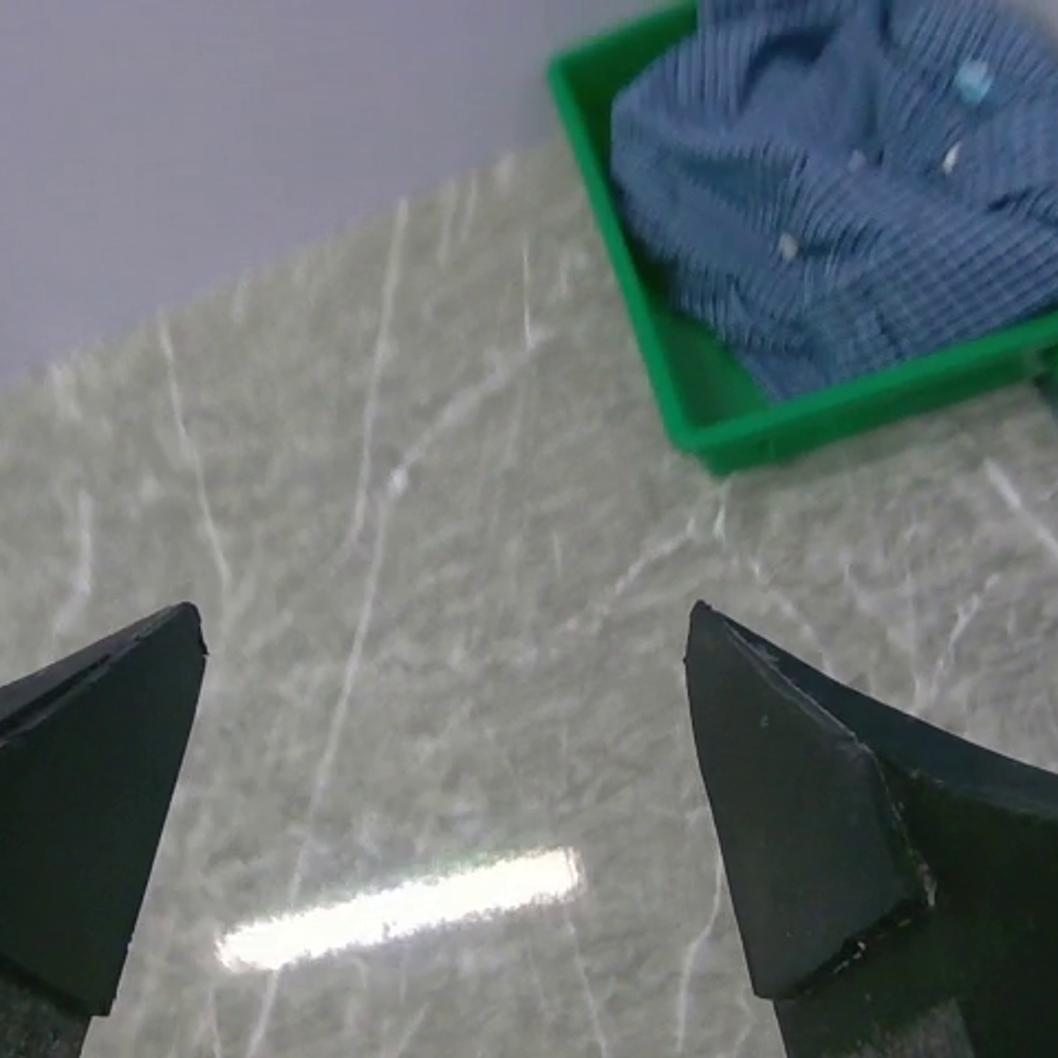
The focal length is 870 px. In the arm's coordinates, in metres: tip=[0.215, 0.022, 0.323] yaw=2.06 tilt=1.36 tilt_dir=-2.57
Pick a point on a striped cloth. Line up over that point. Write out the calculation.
Striped cloth: pixel (865, 186)
Spot straight below the gripper: (706, 846)
Error right in the picture ≈ 0.129 m
Error up in the picture ≈ 0.305 m
Picture right, in the arm's axes = (cos(yaw), sin(yaw)) = (cos(2.06), sin(2.06)) = (-0.470, 0.883)
Picture up, in the arm's axes = (-sin(yaw), cos(yaw)) = (-0.883, -0.470)
Move = error right × picture right + error up × picture up = 0.129 × (-0.470, 0.883) + 0.305 × (-0.883, -0.470) = (-0.330, -0.029) m
New position = tip + move = (0.215, 0.022) + (-0.330, -0.029) = (-0.115, -0.007) m
Length of the move = √((-0.330)² + (-0.029)²) = 0.331 m
Lined up before moving (within 0.02 m)? 0.331 ≥ 0.02, so no
